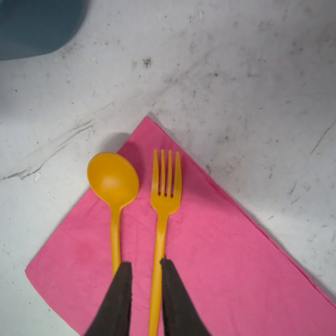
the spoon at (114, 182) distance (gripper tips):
64mm.
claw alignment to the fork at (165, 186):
18mm to the right / 9mm up.
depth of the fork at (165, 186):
141mm.
